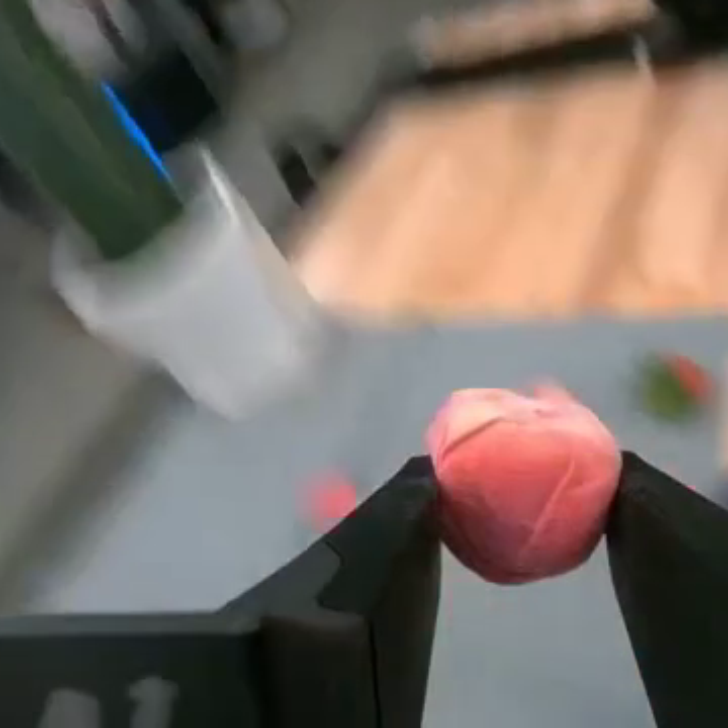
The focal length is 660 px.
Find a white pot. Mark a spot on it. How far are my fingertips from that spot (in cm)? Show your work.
Where the fingertips would meet: pixel (520, 485), depth ≈ 11.0 cm
White pot: pixel (203, 306), depth ≈ 44.2 cm
Forward = object depth − fingertip depth = 44.2 − 11.0 = 33.2 cm
Right of the fingertips ≈ -18.4 cm
Down from the fingertips ≈ -6.3 cm
Distance = √(forward² + right² + down²) = √(33.2² + (-18.4)² + (-6.3)²) = 38.5 cm
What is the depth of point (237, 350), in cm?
48.0
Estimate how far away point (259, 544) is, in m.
0.411
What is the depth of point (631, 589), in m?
0.092
